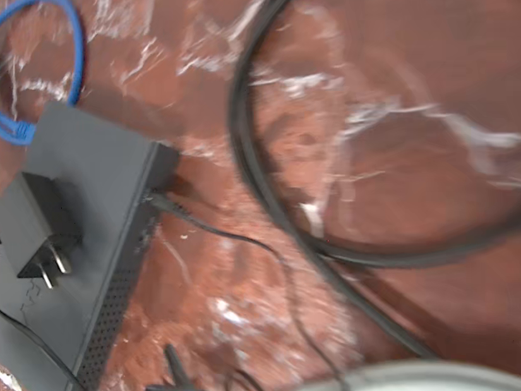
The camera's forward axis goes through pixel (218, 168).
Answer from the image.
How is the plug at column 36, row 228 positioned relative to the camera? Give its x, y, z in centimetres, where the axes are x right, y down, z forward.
(-9.9, 2.6, 24.6)
